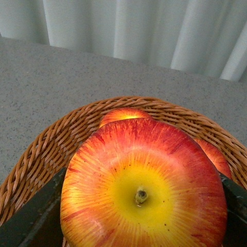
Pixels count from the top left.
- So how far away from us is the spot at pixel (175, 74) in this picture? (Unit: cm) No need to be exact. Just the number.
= 46
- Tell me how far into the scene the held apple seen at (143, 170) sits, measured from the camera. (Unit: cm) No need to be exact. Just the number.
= 7
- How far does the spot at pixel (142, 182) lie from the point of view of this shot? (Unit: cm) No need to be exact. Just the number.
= 7
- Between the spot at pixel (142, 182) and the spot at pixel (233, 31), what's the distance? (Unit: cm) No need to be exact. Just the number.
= 45
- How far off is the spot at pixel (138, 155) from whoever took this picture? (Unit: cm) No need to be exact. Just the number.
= 7
